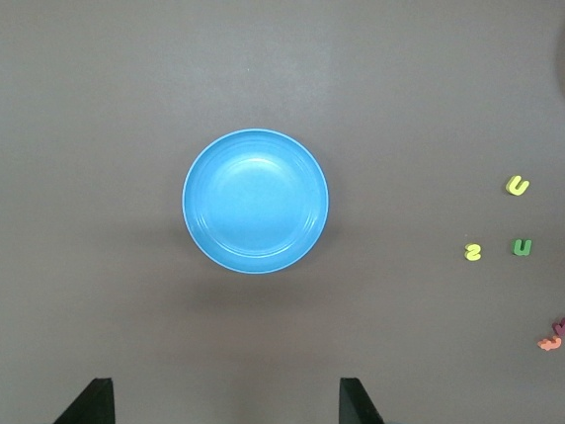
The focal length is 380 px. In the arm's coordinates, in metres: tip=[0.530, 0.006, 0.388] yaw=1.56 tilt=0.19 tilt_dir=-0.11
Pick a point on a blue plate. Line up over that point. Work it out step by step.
Blue plate: at (256, 200)
Going straight down, the gripper lands at: (249, 211)
Offset right in the image ≈ 0.010 m
Offset up in the image ≈ 0.016 m
Image right, in the arm's axes = (cos(yaw), sin(yaw)) = (cos(1.56), sin(1.56)) = (0.011, 1.000)
Image up, in the arm's axes = (-sin(yaw), cos(yaw)) = (-1.000, 0.011)
Move = offset right × image right + offset up × image up = 0.010 × (0.011, 1.000) + 0.016 × (-1.000, 0.011) = (-0.016, 0.010) m
Target = tip + move = (0.530, 0.006) + (-0.016, 0.010) = (0.514, 0.016) m
Distance to move = √((-0.016)² + 0.010²) = 0.019 m
Lined up already (within 0.02 m)? 0.019 < 0.02, so yes
